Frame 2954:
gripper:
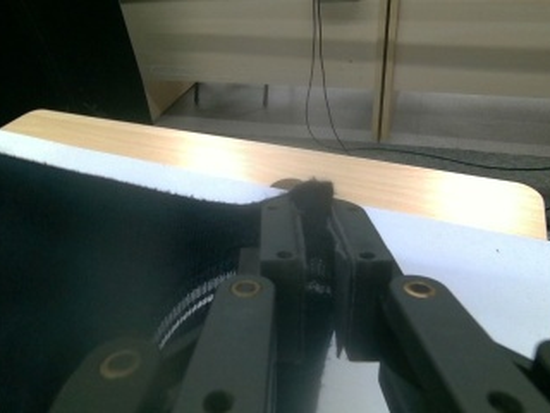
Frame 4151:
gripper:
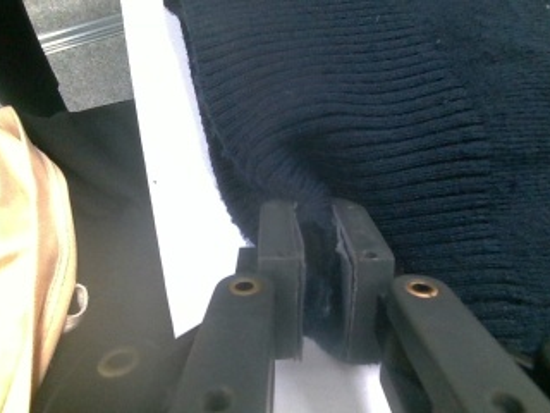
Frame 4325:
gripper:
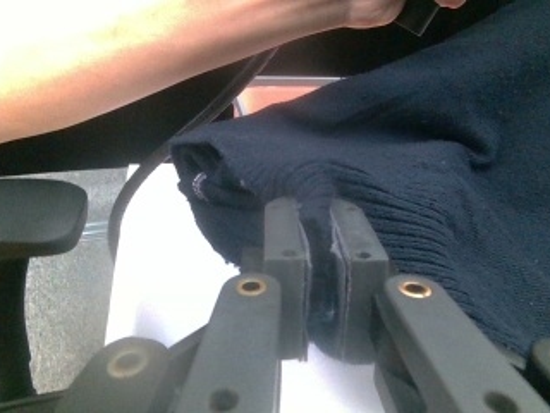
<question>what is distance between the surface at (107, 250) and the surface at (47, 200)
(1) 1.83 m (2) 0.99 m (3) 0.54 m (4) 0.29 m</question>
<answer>(2) 0.99 m</answer>
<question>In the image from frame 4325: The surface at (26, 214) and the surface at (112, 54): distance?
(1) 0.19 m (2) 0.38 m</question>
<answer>(1) 0.19 m</answer>
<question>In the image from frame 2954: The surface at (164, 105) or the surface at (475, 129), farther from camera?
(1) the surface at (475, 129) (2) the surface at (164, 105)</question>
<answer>(2) the surface at (164, 105)</answer>
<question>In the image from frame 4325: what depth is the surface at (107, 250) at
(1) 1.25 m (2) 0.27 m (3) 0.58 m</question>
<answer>(1) 1.25 m</answer>
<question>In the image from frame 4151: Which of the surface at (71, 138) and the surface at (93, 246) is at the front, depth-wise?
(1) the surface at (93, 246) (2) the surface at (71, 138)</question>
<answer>(1) the surface at (93, 246)</answer>
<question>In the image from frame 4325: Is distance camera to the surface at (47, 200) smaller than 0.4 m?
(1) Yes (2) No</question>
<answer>(1) Yes</answer>
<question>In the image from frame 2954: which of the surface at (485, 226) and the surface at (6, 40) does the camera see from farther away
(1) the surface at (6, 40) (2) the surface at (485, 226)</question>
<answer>(1) the surface at (6, 40)</answer>
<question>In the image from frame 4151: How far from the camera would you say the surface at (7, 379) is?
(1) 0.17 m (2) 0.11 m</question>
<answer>(1) 0.17 m</answer>
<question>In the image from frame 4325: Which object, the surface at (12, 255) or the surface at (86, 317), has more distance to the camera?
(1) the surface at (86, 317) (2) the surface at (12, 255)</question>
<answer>(1) the surface at (86, 317)</answer>
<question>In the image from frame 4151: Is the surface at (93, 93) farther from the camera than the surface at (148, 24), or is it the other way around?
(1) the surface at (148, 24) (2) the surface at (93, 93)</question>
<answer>(2) the surface at (93, 93)</answer>
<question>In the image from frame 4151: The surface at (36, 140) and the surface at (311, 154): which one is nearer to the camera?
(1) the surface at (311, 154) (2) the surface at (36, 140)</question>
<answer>(1) the surface at (311, 154)</answer>
